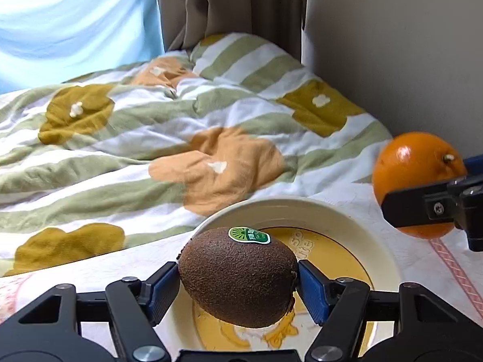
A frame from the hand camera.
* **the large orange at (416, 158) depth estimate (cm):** 12.8
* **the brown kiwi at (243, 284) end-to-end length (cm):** 5.3
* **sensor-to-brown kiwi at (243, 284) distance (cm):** 12.1
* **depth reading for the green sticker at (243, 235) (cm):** 13.8
